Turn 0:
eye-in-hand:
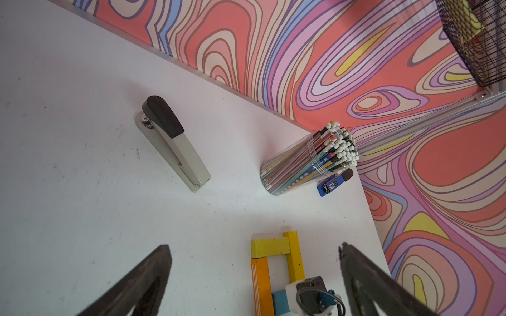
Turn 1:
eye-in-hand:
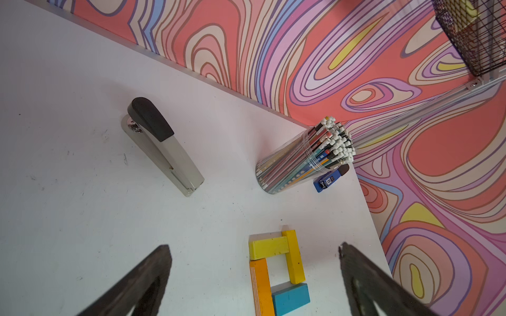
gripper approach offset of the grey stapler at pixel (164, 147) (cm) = 16.4
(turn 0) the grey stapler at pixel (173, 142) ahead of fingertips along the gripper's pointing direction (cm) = 17.9
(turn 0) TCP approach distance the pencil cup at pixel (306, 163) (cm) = 21.2
